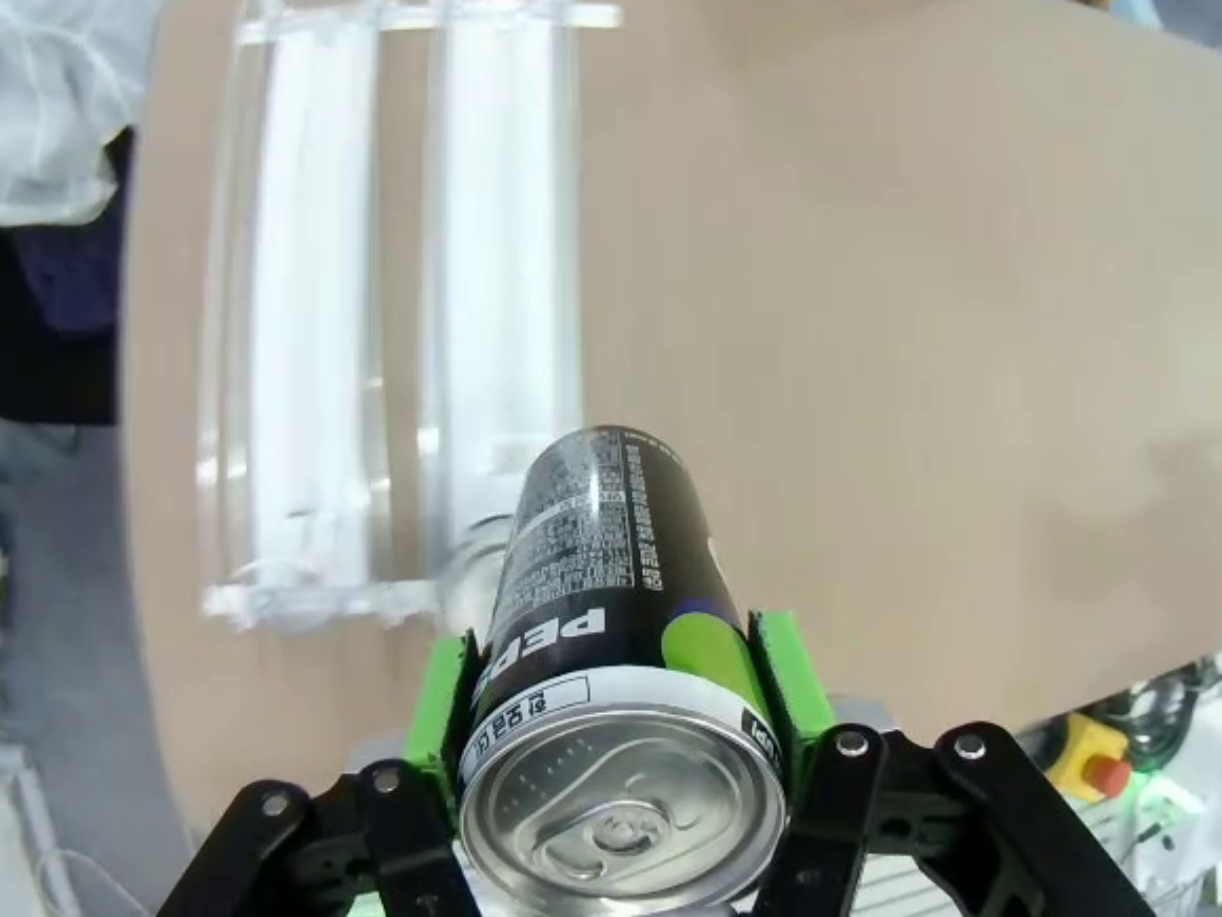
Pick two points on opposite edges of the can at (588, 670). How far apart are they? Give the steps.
Real size ≈ 4.4 cm
Endpoints: (484, 674), (751, 665)
Size in the image = √((751 - 484)² + (674 - 665)²) = 267 px
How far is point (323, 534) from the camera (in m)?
0.42
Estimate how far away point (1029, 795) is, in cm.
8.1
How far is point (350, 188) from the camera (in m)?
0.43
